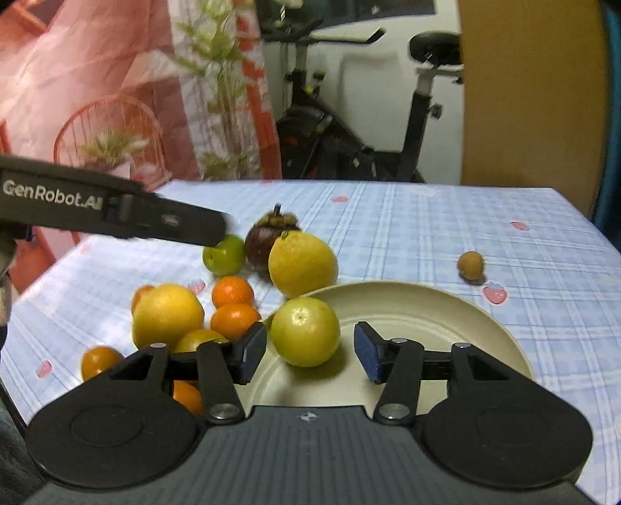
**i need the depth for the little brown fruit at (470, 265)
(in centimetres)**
22.6 centimetres

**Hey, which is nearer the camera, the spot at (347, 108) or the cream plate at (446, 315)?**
the cream plate at (446, 315)

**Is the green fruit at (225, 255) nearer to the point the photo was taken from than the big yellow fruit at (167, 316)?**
no

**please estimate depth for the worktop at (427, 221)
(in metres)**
0.335 metres

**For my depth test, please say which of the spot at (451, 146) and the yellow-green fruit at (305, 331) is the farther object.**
the spot at (451, 146)

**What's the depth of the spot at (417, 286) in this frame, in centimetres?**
20.1 centimetres

